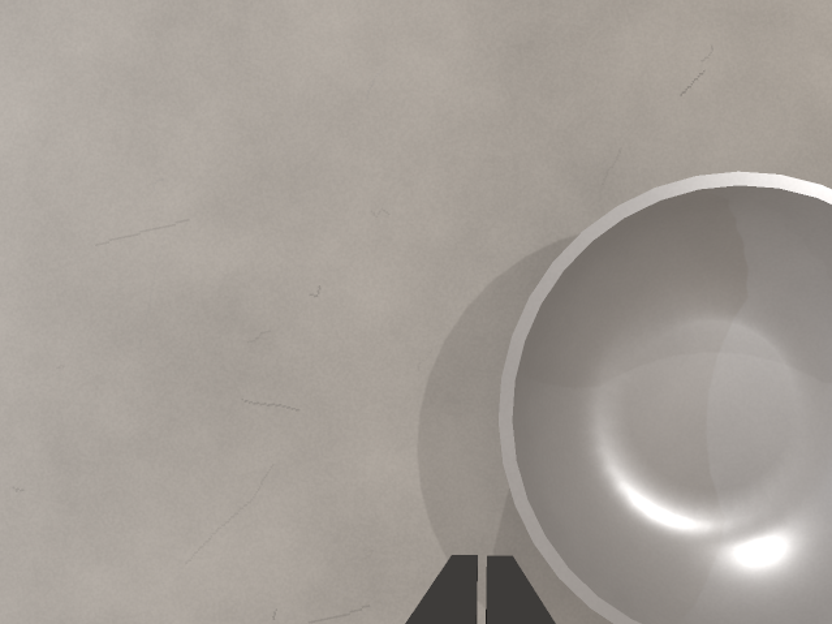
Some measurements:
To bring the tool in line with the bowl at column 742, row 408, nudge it right.
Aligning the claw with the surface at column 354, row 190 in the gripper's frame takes 3.2 cm left and 3.3 cm up.
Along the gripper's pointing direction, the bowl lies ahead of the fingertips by 12.1 cm.
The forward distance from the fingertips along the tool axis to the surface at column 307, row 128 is 13.7 cm.
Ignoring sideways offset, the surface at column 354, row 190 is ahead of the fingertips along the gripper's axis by 13.4 cm.
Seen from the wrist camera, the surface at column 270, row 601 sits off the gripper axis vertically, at 6.5 cm down.
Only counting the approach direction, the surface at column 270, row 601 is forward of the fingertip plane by 11.1 cm.
